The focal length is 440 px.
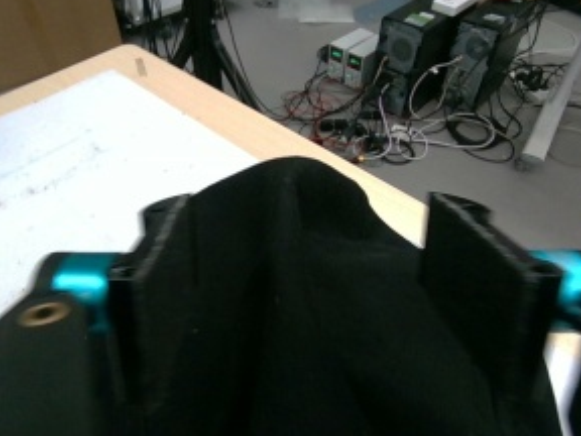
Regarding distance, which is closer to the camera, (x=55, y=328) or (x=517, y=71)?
(x=55, y=328)

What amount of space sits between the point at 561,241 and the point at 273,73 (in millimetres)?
1332

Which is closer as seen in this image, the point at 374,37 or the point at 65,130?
the point at 65,130

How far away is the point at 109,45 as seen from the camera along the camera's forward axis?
2042 mm

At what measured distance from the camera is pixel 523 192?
1449 millimetres

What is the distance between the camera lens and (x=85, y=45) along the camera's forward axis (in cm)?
196.6

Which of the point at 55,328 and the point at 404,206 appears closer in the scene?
the point at 55,328

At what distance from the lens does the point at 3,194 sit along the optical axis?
503 millimetres

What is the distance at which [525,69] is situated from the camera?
1.90 m

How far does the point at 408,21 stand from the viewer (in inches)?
59.94

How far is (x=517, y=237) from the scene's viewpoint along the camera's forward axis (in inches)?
52.13

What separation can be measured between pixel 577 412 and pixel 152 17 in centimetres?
151.3

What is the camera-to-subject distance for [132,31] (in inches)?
84.02

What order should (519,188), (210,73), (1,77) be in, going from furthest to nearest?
(1,77) > (210,73) > (519,188)

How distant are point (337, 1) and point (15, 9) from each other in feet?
5.63

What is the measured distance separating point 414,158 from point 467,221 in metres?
1.54

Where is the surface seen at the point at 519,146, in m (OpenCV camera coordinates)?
(0.816, -0.257, 1.609)

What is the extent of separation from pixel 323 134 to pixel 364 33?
0.58 metres

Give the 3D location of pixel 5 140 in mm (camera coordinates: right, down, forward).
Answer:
(-393, -107, 575)

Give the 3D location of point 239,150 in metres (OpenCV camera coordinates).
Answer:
(-0.067, -0.088, 0.565)

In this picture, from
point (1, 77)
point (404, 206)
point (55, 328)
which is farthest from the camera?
point (1, 77)

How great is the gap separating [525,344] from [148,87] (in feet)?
2.37

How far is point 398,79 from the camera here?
165.3cm
